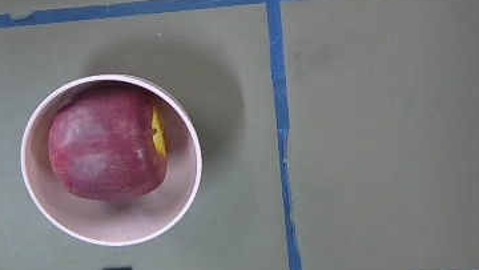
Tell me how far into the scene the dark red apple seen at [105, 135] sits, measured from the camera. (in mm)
around 391 mm
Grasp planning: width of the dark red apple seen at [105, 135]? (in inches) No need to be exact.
around 3 in
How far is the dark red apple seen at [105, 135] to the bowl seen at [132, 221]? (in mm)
around 83 mm
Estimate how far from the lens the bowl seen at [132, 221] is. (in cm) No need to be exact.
around 44 cm
